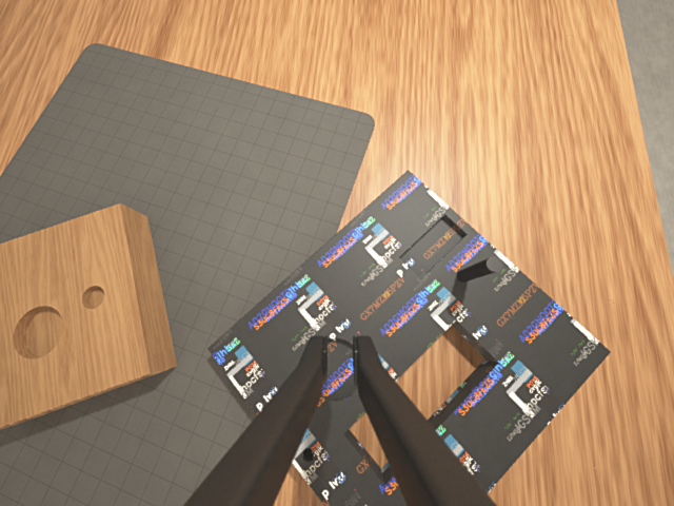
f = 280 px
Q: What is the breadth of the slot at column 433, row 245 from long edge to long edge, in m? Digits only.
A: 0.023
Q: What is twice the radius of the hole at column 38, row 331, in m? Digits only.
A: 0.036
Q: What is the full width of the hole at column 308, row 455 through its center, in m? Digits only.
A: 0.008
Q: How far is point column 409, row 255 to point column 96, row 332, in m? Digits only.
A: 0.232
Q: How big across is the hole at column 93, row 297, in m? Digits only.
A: 0.017
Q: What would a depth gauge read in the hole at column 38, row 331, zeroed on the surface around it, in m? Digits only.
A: 0.008
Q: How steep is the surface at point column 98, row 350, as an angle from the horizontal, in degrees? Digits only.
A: 0
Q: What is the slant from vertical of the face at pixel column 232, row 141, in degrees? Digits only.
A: 90
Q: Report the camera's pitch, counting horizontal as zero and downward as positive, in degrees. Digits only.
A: 76
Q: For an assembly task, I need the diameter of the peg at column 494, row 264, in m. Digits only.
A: 0.009
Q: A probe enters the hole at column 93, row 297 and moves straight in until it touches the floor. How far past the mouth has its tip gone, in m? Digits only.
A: 0.007
